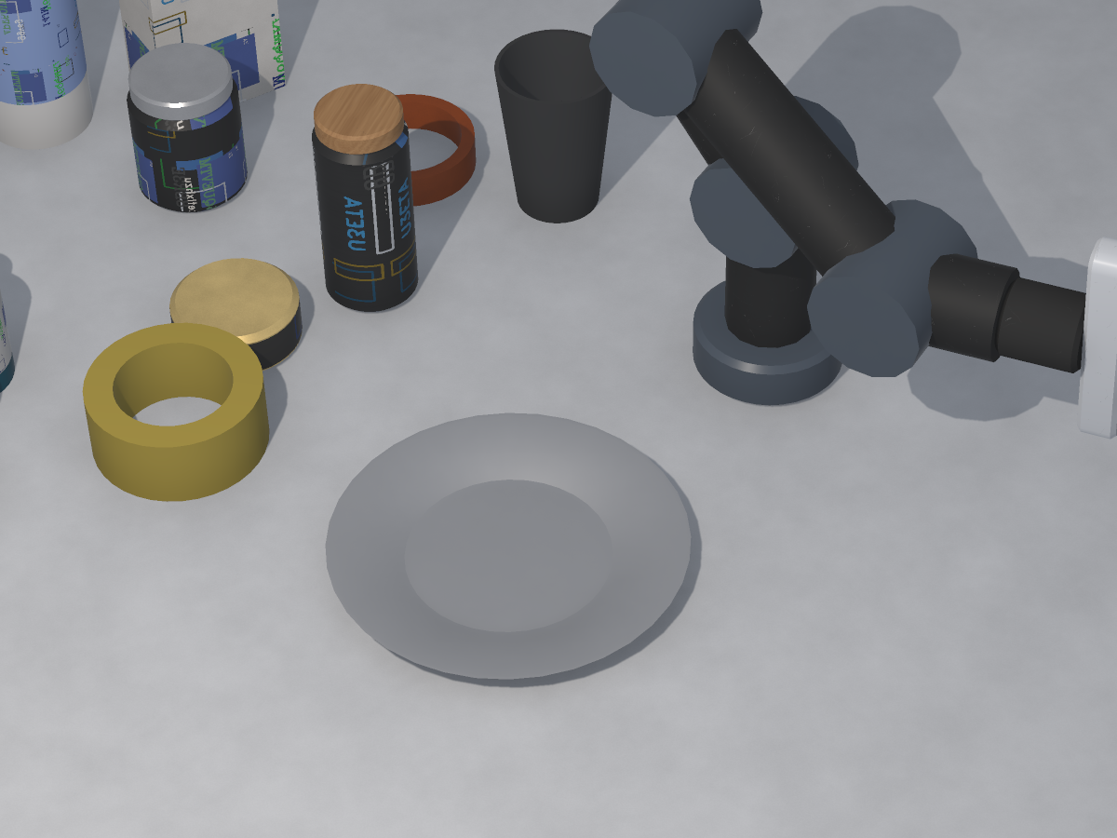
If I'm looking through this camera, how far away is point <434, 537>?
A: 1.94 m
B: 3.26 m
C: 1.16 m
A
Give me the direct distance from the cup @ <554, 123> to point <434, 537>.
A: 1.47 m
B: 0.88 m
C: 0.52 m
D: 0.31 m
D
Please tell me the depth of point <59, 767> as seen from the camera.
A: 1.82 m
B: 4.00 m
A
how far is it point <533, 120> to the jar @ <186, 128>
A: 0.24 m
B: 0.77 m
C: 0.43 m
A
